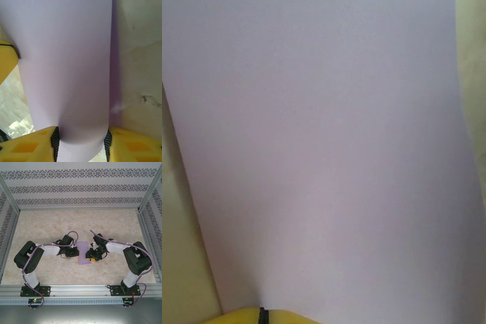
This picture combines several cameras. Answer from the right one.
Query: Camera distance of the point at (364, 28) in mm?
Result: 100 mm
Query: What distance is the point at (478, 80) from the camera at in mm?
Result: 145 mm
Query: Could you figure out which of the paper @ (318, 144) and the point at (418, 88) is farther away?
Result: the point at (418, 88)
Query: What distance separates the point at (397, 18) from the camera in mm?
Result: 108 mm
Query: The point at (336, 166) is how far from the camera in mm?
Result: 101 mm
